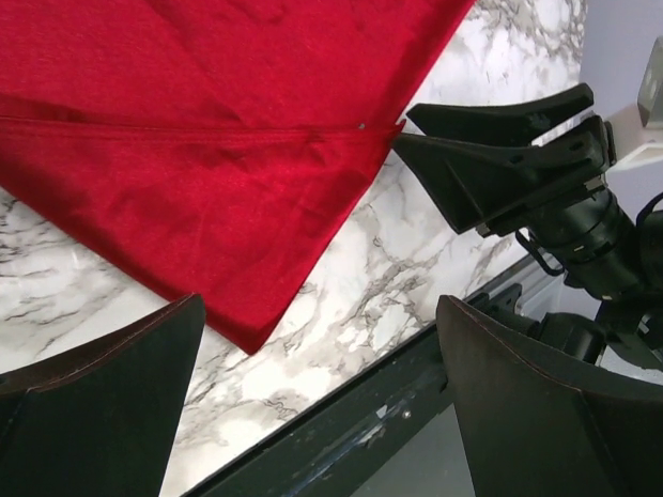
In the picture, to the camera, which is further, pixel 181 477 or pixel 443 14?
pixel 443 14

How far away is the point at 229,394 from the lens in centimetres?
29.8

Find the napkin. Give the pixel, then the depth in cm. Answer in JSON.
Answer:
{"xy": [206, 151], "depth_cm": 24.3}

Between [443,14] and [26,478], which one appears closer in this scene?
[26,478]

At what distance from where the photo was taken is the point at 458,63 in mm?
405

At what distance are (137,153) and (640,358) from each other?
38.1cm

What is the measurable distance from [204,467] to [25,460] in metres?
0.26

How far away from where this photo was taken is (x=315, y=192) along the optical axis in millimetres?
298

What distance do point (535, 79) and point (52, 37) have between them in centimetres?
53.1

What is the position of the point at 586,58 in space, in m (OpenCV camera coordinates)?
(0.395, -0.295, 0.639)

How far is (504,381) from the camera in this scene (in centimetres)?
9.1

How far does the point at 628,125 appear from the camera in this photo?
0.826ft

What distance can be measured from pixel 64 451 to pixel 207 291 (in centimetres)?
18.2

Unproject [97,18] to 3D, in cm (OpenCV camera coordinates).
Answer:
(-10.9, -10.7, 19.5)

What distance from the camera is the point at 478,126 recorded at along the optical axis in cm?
30.5

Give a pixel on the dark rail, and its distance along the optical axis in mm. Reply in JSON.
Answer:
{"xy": [344, 440], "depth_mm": 407}

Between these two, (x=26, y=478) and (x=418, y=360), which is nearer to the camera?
(x=26, y=478)

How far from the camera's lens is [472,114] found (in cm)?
30.1

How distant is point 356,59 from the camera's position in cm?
31.1
